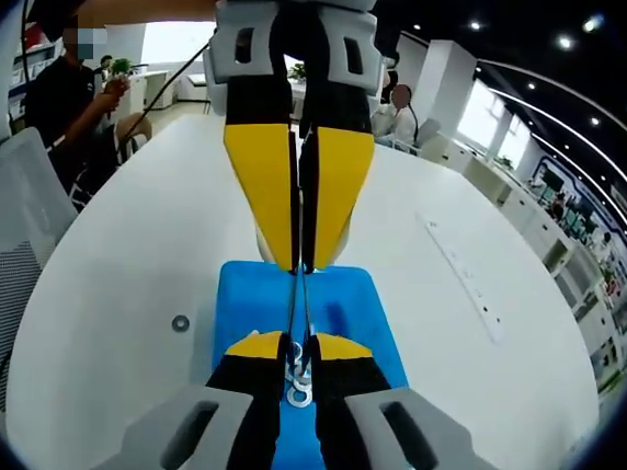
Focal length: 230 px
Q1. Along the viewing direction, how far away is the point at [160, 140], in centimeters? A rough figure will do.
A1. approximately 41 centimeters

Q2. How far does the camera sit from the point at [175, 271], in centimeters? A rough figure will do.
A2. approximately 20 centimeters

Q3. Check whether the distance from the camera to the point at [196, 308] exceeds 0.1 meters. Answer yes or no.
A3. yes

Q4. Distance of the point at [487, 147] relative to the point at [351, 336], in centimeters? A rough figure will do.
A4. approximately 581 centimeters

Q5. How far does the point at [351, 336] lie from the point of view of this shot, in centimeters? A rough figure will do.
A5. approximately 19 centimeters

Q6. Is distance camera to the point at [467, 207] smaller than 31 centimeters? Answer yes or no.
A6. no

